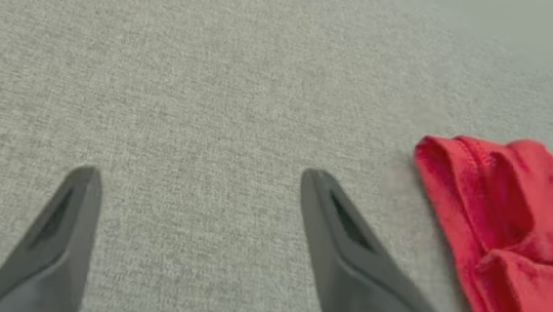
which is deeper point (138, 126) or point (513, 179) Answer: Point (513, 179), it's more distant.
What's the distance from my viewpoint to point (393, 125) (mm)? Answer: 255 mm from the camera.
Farther one, point (200, 137) or point (397, 27)? Answer: Point (397, 27) is further away.
Tell me the distance between the camera and point (169, 276). [mm] Answer: Its depth is about 151 mm.
Give me the range from the camera to point (26, 171). [mm] Answer: Looks like 150 mm.
Tell me the distance between point (397, 27) and point (169, 276). [mm] Answer: Somewhere around 255 mm.
